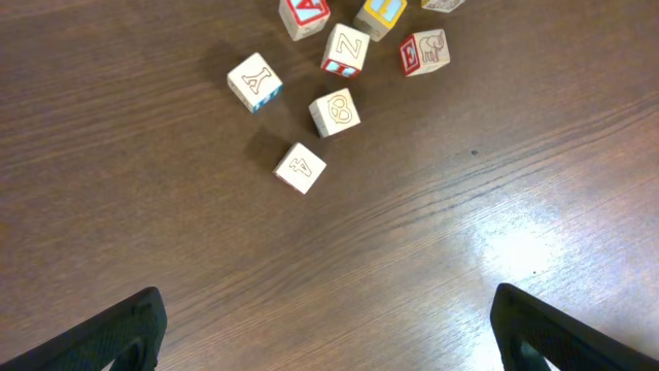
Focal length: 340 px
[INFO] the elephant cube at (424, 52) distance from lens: 0.290 m
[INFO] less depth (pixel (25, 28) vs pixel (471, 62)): pixel (25, 28)
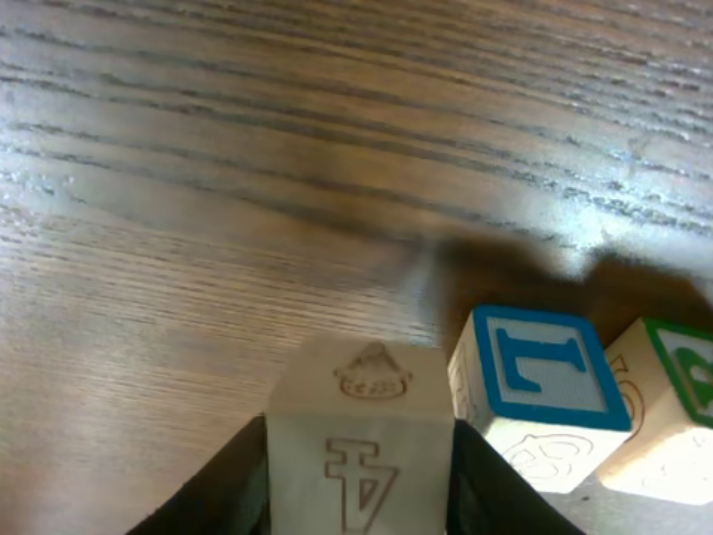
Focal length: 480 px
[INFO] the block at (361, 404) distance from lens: 0.076 m
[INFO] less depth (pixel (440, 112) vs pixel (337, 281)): pixel (440, 112)
